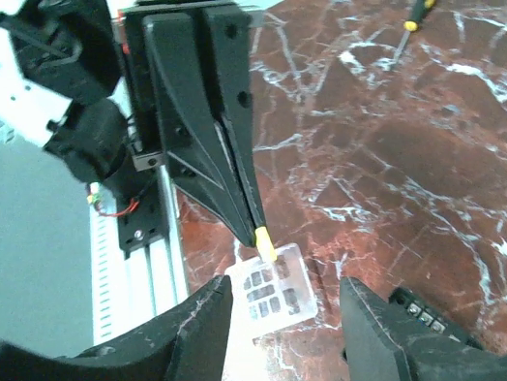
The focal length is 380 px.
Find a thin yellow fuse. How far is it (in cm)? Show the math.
Position in the image: (264, 246)
Edge pixels: (257, 228), (271, 262)
Size in pixels = sqrt((271 - 257)^2 + (262 - 228)^2) = 37 px
Real size ≈ 2.0 cm
Depth = focal length * real size / size in pixels = 380 * 2.0 / 37 = 20.5 cm
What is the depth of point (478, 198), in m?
0.386
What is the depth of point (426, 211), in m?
0.397
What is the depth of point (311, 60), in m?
0.546
